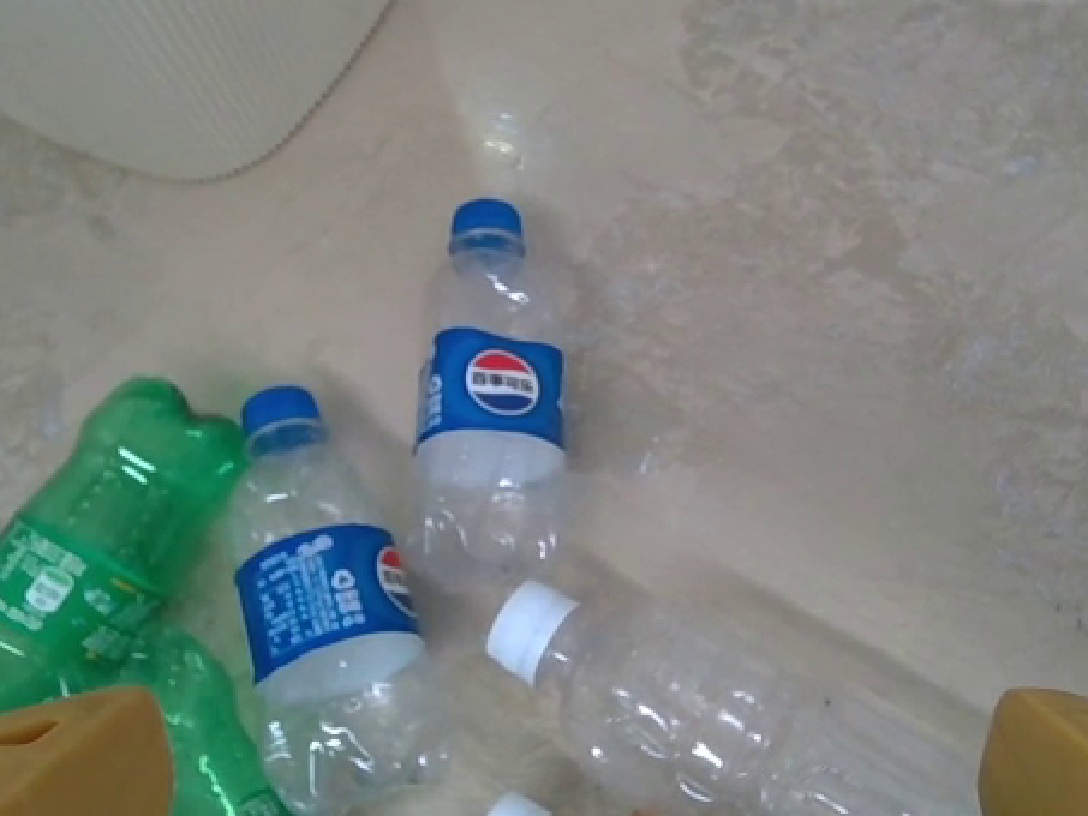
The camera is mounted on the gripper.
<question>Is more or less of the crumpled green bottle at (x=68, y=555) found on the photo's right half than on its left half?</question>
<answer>Less</answer>
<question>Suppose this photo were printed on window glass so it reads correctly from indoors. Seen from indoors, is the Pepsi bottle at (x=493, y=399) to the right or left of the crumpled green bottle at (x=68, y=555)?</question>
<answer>Right</answer>
